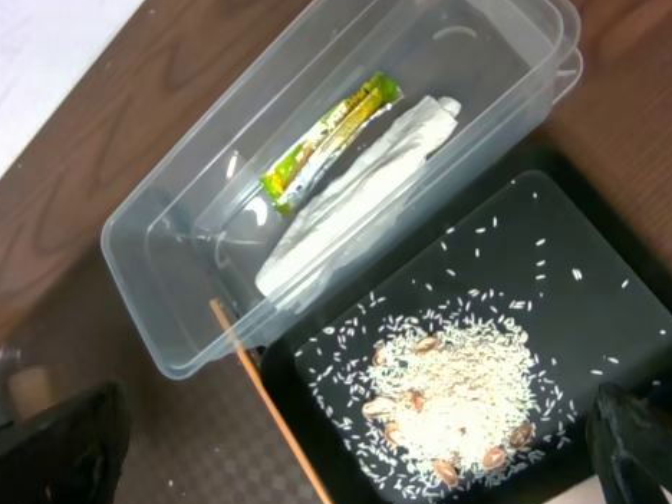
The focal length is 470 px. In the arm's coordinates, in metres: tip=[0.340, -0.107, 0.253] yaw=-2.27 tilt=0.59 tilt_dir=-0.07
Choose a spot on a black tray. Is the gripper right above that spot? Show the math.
Black tray: pixel (598, 316)
Spot straight below the gripper: (485, 314)
Error right in the image ≈ 0.073 m
Error up in the image ≈ 0.001 m
Image right, in the arm's axes = (cos(yaw), sin(yaw)) = (cos(-2.27), sin(-2.27)) = (-0.644, -0.765)
Image up, in the arm's axes = (-sin(yaw), cos(yaw)) = (0.765, -0.644)
Move = error right × image right + error up × image up = 0.073 × (-0.644, -0.765) + 0.001 × (0.765, -0.644) = (-0.046, -0.056) m
Target = tip + move = (0.340, -0.107) + (-0.046, -0.056) = (0.294, -0.163) m
Length of the move = √((-0.046)² + (-0.056)²) = 0.072 m
Lined up (within 0.02 m)? 0.072 ≥ 0.02, so no
